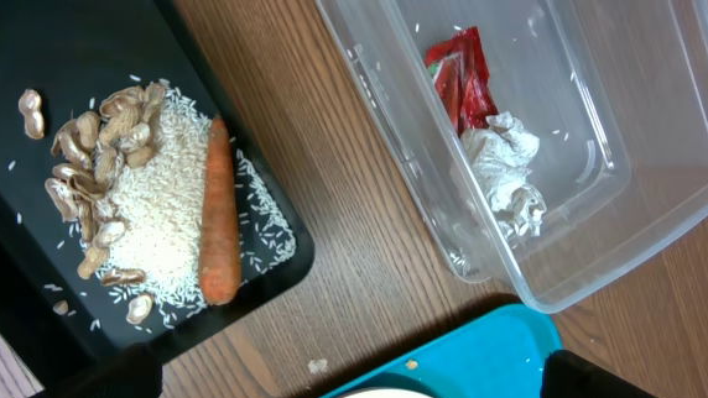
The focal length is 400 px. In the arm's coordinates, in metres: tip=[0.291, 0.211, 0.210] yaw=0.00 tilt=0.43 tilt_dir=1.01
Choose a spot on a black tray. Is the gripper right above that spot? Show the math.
Black tray: at (61, 47)
Going straight down, the gripper lands at: (284, 242)
Error right in the picture ~ -0.141 m
Error up in the picture ~ 0.129 m
Picture right, in the arm's axes = (cos(yaw), sin(yaw)) = (cos(0.00), sin(0.00)) = (1.000, 0.000)
Picture up, in the arm's axes = (-sin(yaw), cos(yaw)) = (0.000, 1.000)
Move = error right * picture right + error up * picture up = -0.141 * (1.000, 0.000) + 0.129 * (0.000, 1.000) = (-0.141, 0.129) m
Goal = tip + move = (0.291, 0.211) + (-0.141, 0.129) = (0.150, 0.340) m
Distance to move = sqrt((-0.141)**2 + 0.129**2) = 0.191 m
Lined up (within 0.02 m)? 0.191 >= 0.02, so no
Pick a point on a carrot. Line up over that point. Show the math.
Carrot: at (220, 263)
Going straight down, the gripper lands at: (284, 242)
Error right in the picture ~ -0.044 m
Error up in the picture ~ -0.009 m
Picture right, in the arm's axes = (cos(yaw), sin(yaw)) = (cos(0.00), sin(0.00)) = (1.000, 0.000)
Picture up, in the arm's axes = (-sin(yaw), cos(yaw)) = (0.000, 1.000)
Move = error right * picture right + error up * picture up = -0.044 * (1.000, 0.000) + (-0.009) * (0.000, 1.000) = (-0.044, -0.009) m
Goal = tip + move = (0.291, 0.211) + (-0.044, -0.009) = (0.247, 0.202) m
Distance to move = sqrt((-0.044)**2 + (-0.009)**2) = 0.045 m
Lined up already (within 0.02 m)? 0.045 >= 0.02, so no
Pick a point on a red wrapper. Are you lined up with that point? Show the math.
Red wrapper: at (454, 56)
Going straight down, the gripper lands at: (284, 242)
Error right in the picture ~ 0.120 m
Error up in the picture ~ 0.138 m
Picture right, in the arm's axes = (cos(yaw), sin(yaw)) = (cos(0.00), sin(0.00)) = (1.000, 0.000)
Picture up, in the arm's axes = (-sin(yaw), cos(yaw)) = (0.000, 1.000)
Move = error right * picture right + error up * picture up = 0.120 * (1.000, 0.000) + 0.138 * (0.000, 1.000) = (0.120, 0.138) m
Goal = tip + move = (0.291, 0.211) + (0.120, 0.138) = (0.411, 0.349) m
Distance to move = sqrt(0.120**2 + 0.138**2) = 0.183 m
Lined up (within 0.02 m)? 0.183 >= 0.02, so no
